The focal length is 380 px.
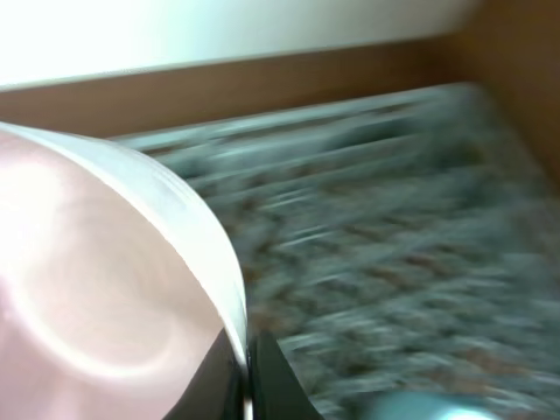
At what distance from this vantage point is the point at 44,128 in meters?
0.435

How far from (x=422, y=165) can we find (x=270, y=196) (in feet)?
0.659

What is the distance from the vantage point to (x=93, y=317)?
0.150 metres

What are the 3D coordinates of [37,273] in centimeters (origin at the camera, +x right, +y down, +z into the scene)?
(-9.6, 2.5, 14.1)

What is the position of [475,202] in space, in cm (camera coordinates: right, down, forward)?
(23.6, -0.9, 48.7)

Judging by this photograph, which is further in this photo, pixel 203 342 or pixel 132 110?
pixel 132 110

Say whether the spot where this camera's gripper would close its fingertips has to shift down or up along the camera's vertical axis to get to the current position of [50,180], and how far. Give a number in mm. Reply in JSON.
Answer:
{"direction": "up", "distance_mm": 45}

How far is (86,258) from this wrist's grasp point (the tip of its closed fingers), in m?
0.085

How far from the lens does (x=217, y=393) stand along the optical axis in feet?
0.202

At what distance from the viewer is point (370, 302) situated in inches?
16.53

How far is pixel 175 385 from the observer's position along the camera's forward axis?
0.474 ft

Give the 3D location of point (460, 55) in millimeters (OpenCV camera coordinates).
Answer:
(309, -267, 684)

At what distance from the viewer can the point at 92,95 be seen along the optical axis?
1.553ft

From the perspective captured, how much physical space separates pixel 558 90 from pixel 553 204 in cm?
16.9

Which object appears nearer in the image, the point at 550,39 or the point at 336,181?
the point at 336,181

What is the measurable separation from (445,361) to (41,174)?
0.411 meters

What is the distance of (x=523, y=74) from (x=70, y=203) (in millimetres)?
647

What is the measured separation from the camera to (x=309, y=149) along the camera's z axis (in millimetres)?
454

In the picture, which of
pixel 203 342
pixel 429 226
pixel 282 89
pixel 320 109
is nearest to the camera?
pixel 203 342

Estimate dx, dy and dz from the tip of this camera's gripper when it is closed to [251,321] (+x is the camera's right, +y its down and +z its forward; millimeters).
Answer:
(-19, 78, 288)

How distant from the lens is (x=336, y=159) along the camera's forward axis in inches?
18.41

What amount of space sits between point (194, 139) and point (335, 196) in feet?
0.597

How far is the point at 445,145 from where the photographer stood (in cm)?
49.8

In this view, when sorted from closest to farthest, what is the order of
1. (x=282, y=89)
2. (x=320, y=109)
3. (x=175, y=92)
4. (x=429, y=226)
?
(x=320, y=109), (x=429, y=226), (x=175, y=92), (x=282, y=89)

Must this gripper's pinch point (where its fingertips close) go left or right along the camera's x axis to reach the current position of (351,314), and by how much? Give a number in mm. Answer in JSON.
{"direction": "right", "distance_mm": 85}

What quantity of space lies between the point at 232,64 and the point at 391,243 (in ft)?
1.123

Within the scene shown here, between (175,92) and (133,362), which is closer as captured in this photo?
(133,362)
